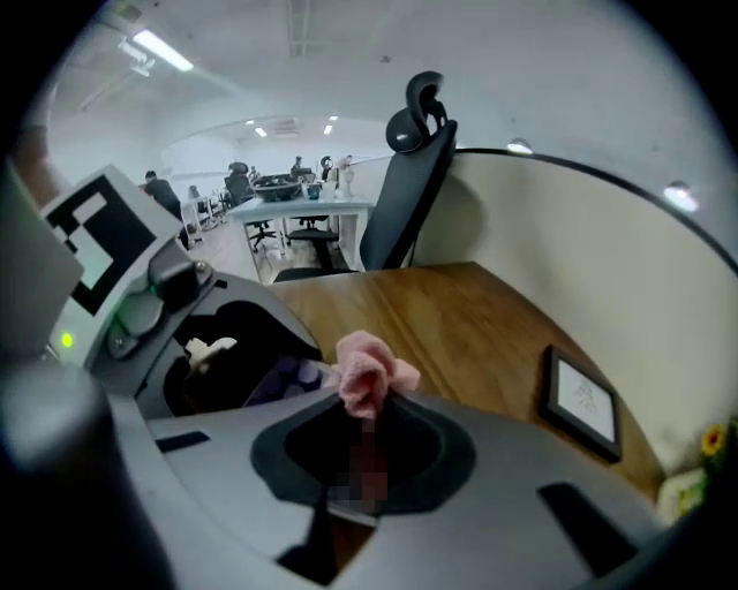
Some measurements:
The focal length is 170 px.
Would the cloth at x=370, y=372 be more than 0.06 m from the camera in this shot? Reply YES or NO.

YES

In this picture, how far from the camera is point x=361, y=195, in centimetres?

111.6

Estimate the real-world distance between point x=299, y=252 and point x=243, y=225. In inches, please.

55.8

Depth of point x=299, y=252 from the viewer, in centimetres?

216.5

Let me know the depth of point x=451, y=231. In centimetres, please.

44.7

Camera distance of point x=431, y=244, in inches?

21.2

